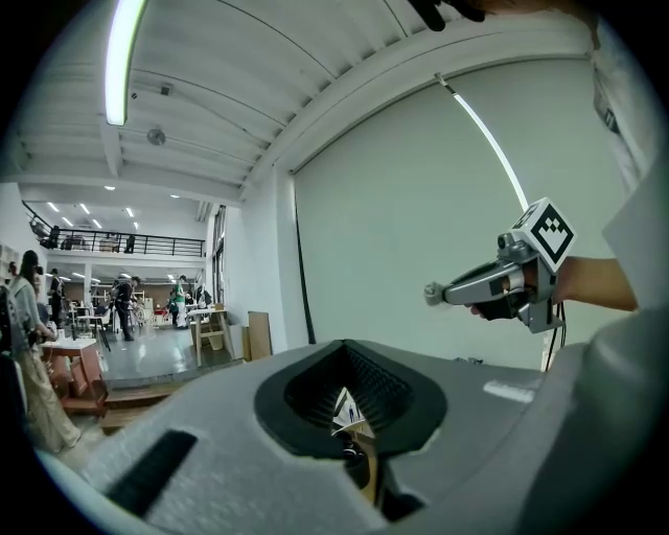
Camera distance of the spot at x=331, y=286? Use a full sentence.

The depth of the spot at x=331, y=286 is 51.8 inches.

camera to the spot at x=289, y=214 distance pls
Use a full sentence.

In this image, the depth of the spot at x=289, y=214 is roughly 62.4 inches.

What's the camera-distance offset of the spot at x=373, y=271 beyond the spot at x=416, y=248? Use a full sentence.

The range offset of the spot at x=373, y=271 beyond the spot at x=416, y=248 is 7.1 inches.

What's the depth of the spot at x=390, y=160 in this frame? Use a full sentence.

The range from the camera to the spot at x=390, y=160 is 38.5 inches.

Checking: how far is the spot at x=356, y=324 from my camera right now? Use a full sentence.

The range from the camera to the spot at x=356, y=324 is 45.3 inches.

